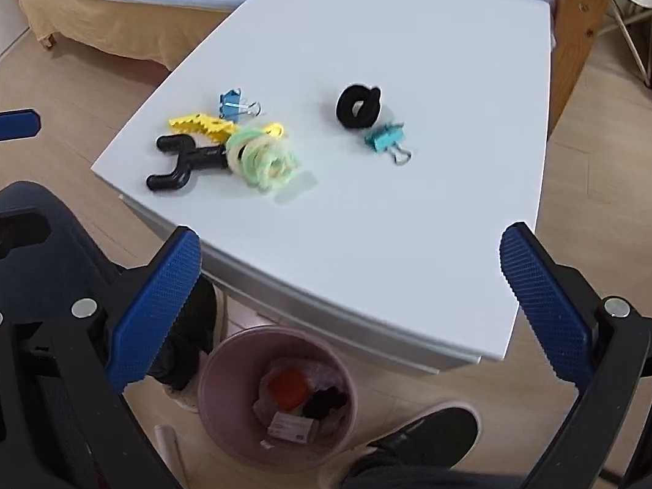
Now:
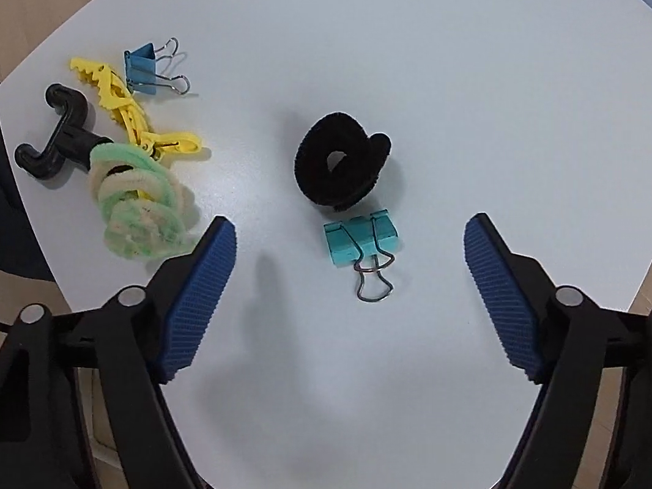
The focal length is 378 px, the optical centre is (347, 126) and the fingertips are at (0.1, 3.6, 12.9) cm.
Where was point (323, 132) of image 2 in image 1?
[347, 96]
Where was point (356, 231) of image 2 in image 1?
[381, 135]
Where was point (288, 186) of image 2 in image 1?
[336, 132]
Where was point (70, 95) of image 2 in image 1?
[178, 137]
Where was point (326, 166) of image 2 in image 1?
[352, 113]
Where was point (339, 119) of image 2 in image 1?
[352, 88]
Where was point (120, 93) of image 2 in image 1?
[219, 122]
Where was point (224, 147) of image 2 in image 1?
[294, 128]
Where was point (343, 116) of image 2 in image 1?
[353, 86]
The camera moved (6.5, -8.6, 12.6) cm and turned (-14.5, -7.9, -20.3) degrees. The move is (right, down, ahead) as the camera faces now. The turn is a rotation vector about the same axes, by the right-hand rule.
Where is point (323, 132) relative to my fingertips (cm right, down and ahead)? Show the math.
Match in image 1: (347, 96)
Lens distortion: small
Without the rotation = (347, 96) rotated by (14.5, 7.9, 20.3) degrees = (429, 8)
Parallax in y = 8 - 132 = -124 px
Pixels from centre = 8 - 126 = -118 px
Depth = (focal length * move down - pixels from centre * move ahead) / parallax = (378 * (-8.6) - (-118) * 12.6) / (-124) = (-3250.8 - (-1486.8)) / (-124) = -1764 / (-124) = 14.2 cm
Right of the camera = (x - centre x) * depth / focal length = (323 - 347) * 14.2 / 378 = -0.9 cm
Down from the camera = (y - centre y) * depth / focal length = (132 - 126) * 14.2 / 378 = 0.2 cm
Offset = (right, down, depth) - fingertips = (-0.9, 0.2, 14.2) - (0.1, 3.6, 12.9) = (-1.0, -3.4, 1.3) cm
Between the fingers? no
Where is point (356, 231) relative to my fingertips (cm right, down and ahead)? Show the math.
Match in image 1: (381, 135)
Lens distortion: small
Without the rotation = (381, 135) rotated by (14.5, 7.9, 20.3) degrees = (447, 60)
Parallax in y = 60 - 231 = -171 px
Pixels from centre = 60 - 126 = -66 px
Depth = (focal length * move down - pixels from centre * move ahead) / parallax = (378 * (-8.6) - (-66) * 12.6) / (-171) = (-3250.8 - (-831.6)) / (-171) = -2419.2 / (-171) = 14.1 cm
Right of the camera ~ 0.3 cm
Down from the camera ~ 4.1 cm
Offset = (right, down, depth) - fingertips = (0.3, 4.1, 14.1) - (0.1, 3.6, 12.9) = (0.2, 0.5, 1.2) cm
Between the fingers? maybe
